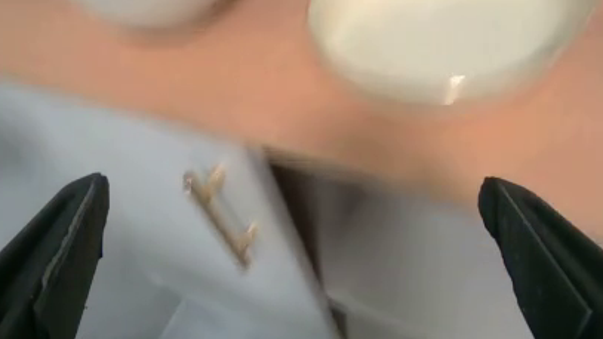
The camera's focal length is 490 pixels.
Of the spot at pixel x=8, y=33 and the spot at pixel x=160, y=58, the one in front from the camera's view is the spot at pixel x=160, y=58.
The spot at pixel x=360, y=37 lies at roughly 31.2 cm from the camera.
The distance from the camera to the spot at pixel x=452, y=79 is 26.2 cm.
